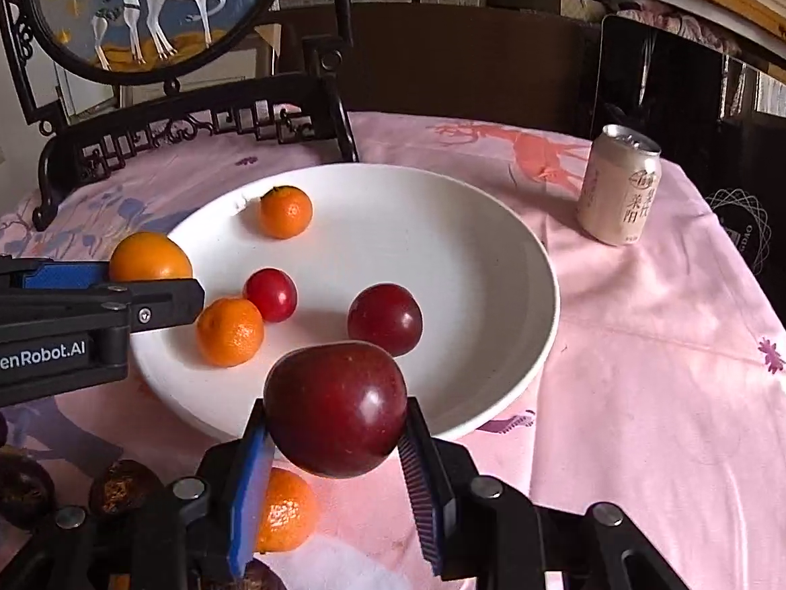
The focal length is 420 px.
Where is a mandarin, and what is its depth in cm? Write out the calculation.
Position in the image: (283, 207)
Edges: (259, 212), (312, 212)
Span in the image = 312 - 259 = 53 px
Actual span: about 3.8 cm
Distance = focal length * actual span / span in the image = 420 * 3.8 / 53 = 30.1 cm
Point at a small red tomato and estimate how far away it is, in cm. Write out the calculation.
Position in the image: (268, 286)
Edges: (254, 273), (291, 315)
Span in the image = sqrt((291 - 254)^2 + (315 - 273)^2) = 56 px
Actual span: about 3.1 cm
Distance = focal length * actual span / span in the image = 420 * 3.1 / 56 = 23.2 cm
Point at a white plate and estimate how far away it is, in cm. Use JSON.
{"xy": [481, 280], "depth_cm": 25.5}
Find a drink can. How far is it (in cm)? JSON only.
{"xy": [622, 174], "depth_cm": 24.9}
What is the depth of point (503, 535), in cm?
6.2
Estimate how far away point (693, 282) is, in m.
0.24
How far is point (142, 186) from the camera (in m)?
0.42
